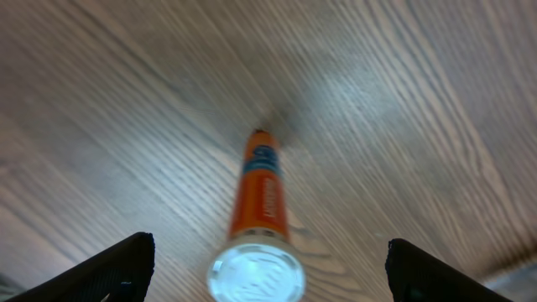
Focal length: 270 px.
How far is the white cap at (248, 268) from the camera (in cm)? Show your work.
True size ≈ 3.2 cm
Edges: (209, 268), (302, 268)
Size in the image = 302 - 209 = 93 px
Depth = focal length · true size / size in the image = 270 · 3.2 / 93 = 9.3 cm
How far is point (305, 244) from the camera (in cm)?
25.5
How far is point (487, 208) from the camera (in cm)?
24.3
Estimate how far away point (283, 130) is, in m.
0.216
